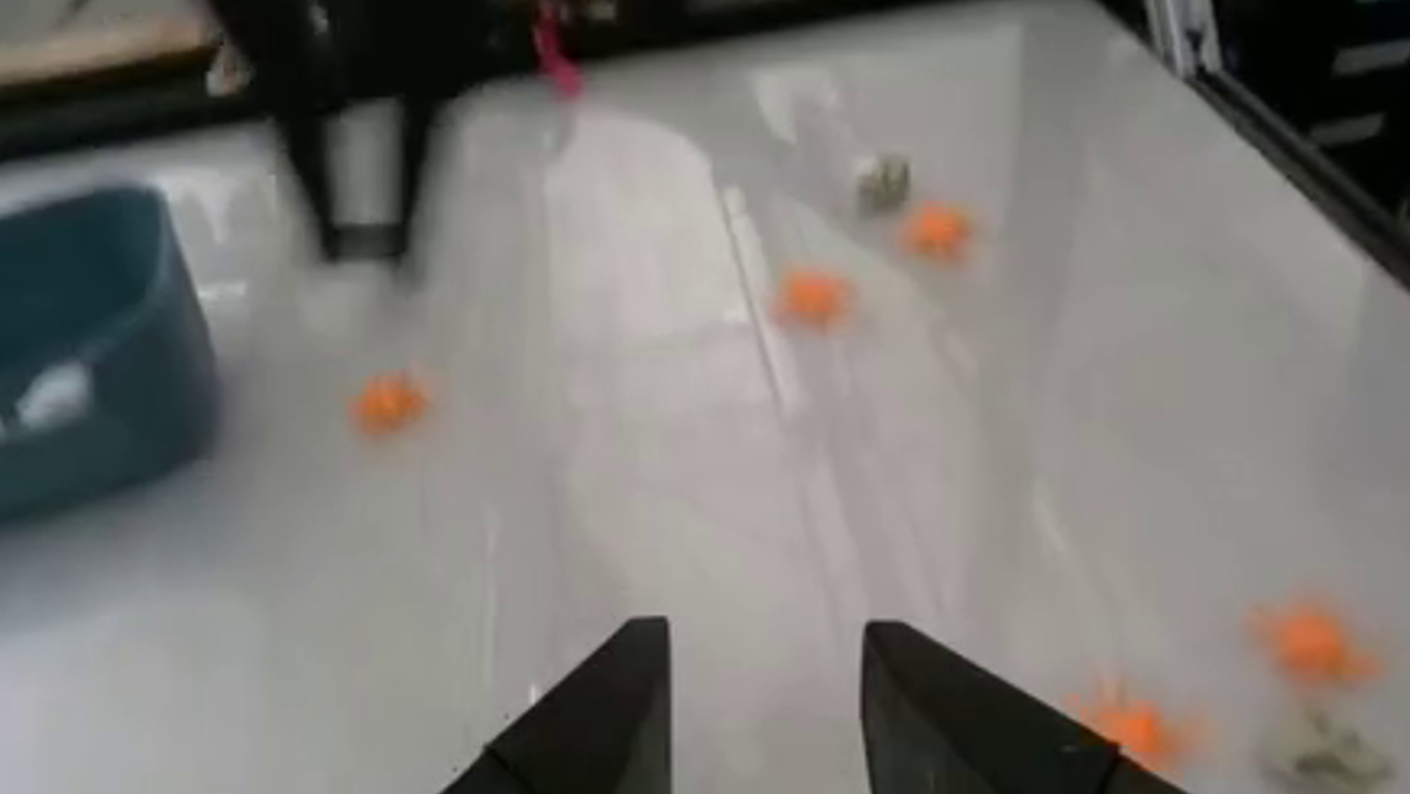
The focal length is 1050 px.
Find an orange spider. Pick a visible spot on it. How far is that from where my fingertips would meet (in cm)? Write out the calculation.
Where the fingertips would meet: at (771, 666), depth ≈ 11.0 cm
Orange spider: at (1301, 633), depth ≈ 25.3 cm
Ahead = object depth - fingertip depth = 25.3 - 11.0 = 14.3 cm
Right of the fingertips ≈ 14.2 cm
Down from the fingertips ≈ 1.8 cm
Total distance = √(ahead² + right² + down²) = √(14.3² + 14.2² + 1.8²) = 20.2 cm
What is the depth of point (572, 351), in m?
0.36
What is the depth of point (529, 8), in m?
0.53
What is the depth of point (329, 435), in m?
0.35
